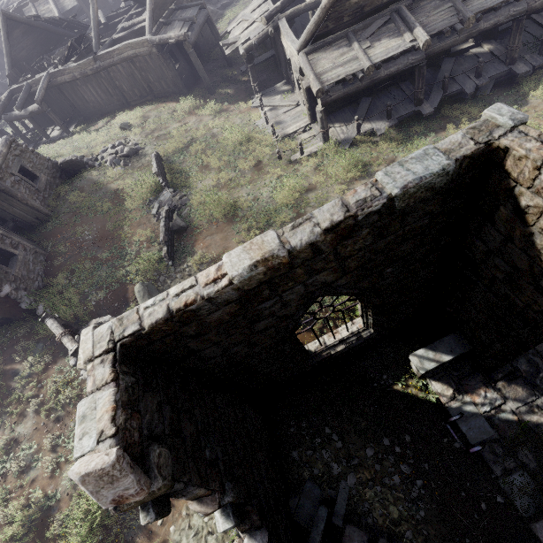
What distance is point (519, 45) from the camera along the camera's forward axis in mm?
12194

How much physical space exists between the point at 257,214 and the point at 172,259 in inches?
158

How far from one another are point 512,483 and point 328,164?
1202 cm

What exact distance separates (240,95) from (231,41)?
330 cm

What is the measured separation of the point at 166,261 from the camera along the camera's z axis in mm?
11344

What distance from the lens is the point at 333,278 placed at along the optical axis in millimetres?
4234

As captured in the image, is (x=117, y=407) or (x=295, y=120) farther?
(x=295, y=120)

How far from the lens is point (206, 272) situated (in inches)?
142

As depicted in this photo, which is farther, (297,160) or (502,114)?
(297,160)

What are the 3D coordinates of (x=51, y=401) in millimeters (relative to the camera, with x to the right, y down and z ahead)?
(-6775, 4017, 8803)

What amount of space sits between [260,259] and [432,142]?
1210cm

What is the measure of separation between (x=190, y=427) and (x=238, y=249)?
2695 millimetres

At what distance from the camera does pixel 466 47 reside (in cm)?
1388

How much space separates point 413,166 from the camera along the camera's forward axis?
11.0 ft

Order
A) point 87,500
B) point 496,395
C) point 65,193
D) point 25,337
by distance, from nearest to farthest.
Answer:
point 496,395 → point 87,500 → point 25,337 → point 65,193

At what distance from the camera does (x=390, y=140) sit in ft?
43.0

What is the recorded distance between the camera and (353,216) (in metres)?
3.36

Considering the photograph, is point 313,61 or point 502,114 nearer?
point 502,114

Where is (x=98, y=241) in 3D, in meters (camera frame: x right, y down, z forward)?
(-7.72, -1.33, 12.73)

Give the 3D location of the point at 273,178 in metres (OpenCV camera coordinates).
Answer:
(0.11, -4.45, 13.50)

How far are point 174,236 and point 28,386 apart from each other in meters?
7.09

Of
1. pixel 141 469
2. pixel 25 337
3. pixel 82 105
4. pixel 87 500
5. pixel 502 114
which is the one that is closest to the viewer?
pixel 141 469

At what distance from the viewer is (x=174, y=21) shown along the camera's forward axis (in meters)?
18.4
